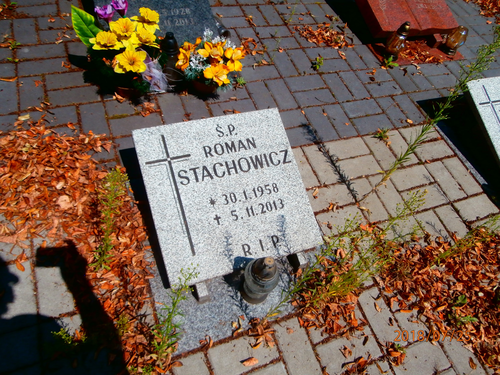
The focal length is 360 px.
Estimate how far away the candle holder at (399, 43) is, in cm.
190.5
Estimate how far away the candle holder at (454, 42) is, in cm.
207.1
